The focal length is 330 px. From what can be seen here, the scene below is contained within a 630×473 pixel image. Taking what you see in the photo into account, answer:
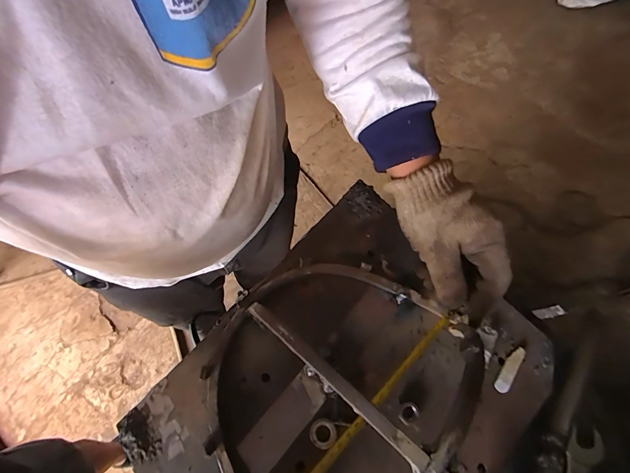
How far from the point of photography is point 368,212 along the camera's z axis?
0.378 metres

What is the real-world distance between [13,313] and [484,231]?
57.83 inches

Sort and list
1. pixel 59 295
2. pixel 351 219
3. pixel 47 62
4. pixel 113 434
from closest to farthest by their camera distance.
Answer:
pixel 47 62, pixel 351 219, pixel 113 434, pixel 59 295

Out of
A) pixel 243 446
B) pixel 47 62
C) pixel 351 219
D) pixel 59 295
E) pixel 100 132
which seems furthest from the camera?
pixel 59 295

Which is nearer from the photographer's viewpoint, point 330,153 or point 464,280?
point 464,280

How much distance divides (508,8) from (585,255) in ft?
4.033

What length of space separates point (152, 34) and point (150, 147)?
0.074 m

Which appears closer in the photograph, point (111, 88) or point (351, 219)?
point (111, 88)

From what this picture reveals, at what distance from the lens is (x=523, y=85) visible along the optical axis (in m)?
1.425

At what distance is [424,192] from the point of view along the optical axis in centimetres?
28.8

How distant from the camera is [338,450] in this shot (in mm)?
264

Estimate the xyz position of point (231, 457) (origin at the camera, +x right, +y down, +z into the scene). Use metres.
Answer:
(-0.072, 0.191, 0.289)

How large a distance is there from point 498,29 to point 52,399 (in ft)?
7.363

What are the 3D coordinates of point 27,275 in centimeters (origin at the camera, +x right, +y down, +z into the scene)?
(-103.6, 14.2, 120.2)

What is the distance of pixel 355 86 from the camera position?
11.60 inches

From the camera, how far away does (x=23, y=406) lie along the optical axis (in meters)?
1.031

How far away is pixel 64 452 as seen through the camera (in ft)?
1.925

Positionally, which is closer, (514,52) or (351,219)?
(351,219)

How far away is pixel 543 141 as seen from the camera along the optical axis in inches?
52.47

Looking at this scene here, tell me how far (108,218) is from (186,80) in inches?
4.36

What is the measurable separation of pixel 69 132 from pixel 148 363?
3.565ft

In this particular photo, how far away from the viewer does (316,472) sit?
257 mm

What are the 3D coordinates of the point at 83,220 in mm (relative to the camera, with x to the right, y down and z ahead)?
(-161, -11, 233)
